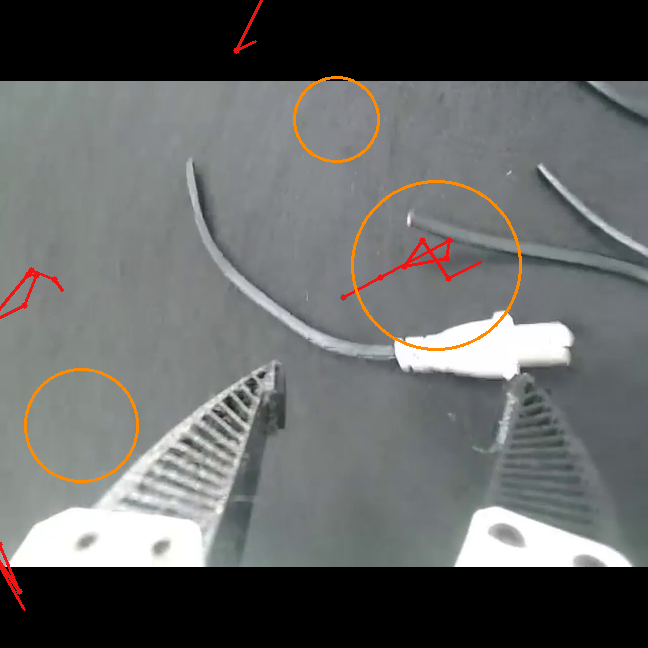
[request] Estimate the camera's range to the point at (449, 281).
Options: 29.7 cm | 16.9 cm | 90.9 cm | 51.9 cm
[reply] 16.9 cm
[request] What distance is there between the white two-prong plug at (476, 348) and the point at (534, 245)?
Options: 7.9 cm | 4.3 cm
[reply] 4.3 cm
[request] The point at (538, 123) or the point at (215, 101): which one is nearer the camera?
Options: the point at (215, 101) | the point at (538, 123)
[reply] the point at (538, 123)
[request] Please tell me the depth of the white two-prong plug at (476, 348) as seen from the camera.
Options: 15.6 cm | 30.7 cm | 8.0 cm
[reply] 15.6 cm
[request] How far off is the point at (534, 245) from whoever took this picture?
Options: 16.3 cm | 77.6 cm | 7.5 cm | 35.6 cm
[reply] 16.3 cm
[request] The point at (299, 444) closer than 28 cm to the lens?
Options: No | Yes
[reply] Yes
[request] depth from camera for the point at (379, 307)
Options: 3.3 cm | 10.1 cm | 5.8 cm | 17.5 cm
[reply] 17.5 cm
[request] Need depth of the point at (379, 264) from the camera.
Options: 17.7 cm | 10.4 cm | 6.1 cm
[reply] 17.7 cm
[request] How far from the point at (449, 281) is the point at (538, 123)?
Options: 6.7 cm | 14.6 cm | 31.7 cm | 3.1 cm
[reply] 6.7 cm
